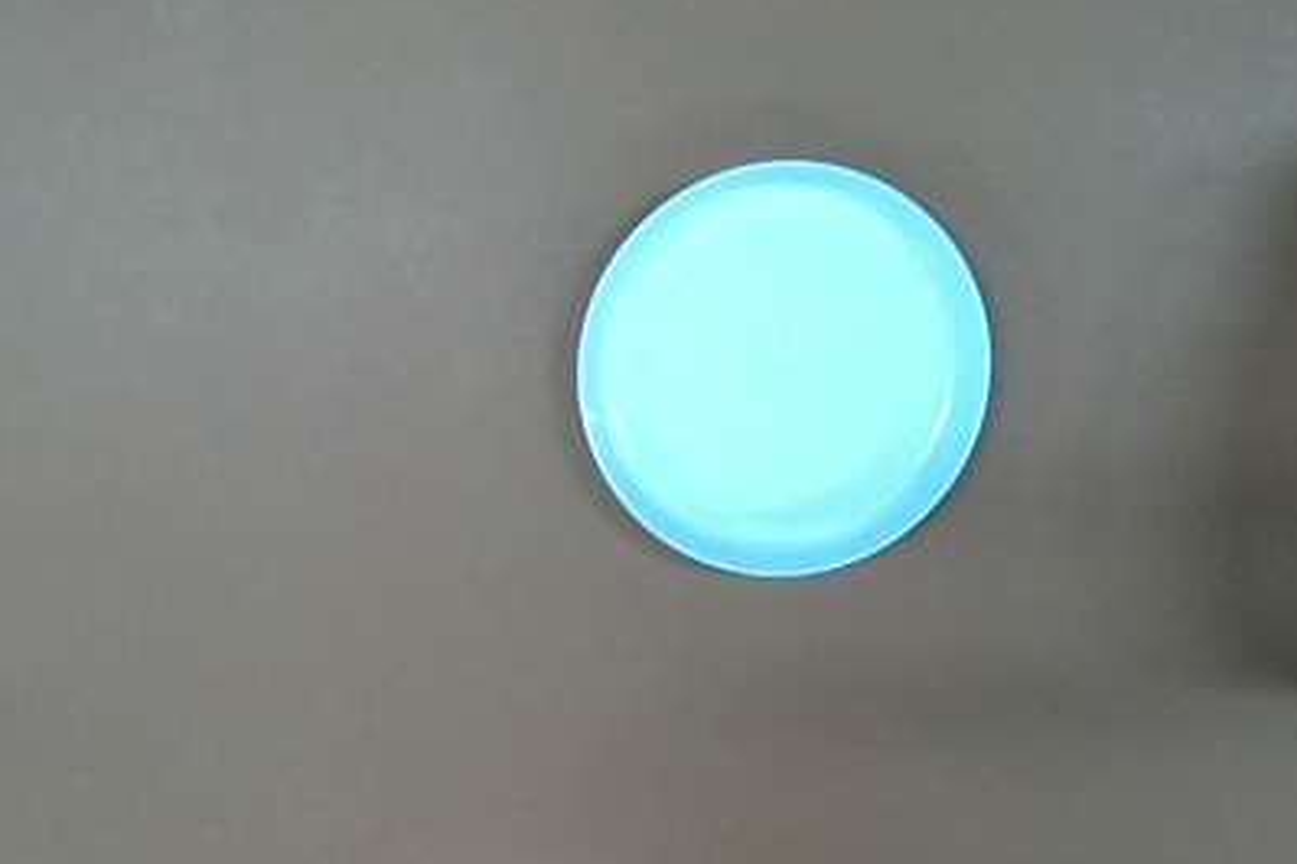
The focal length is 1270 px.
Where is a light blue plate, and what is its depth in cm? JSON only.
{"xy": [783, 350], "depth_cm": 57.8}
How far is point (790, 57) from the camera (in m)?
0.556
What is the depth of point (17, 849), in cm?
66.7
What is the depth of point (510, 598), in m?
0.619
